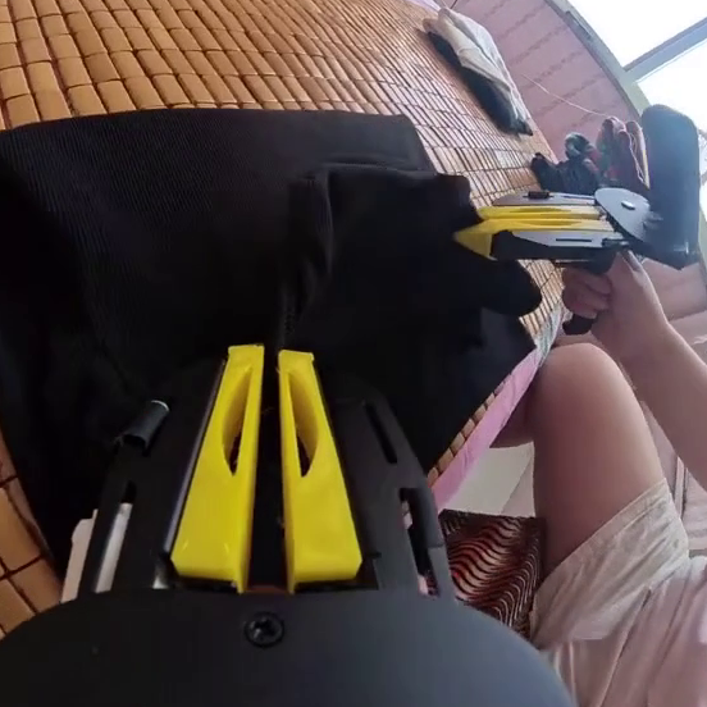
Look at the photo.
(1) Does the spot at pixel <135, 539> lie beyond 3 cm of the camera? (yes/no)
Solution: Yes
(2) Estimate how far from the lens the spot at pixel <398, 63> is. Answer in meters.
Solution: 0.461 m
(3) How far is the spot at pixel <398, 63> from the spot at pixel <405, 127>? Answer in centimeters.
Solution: 23.6 cm
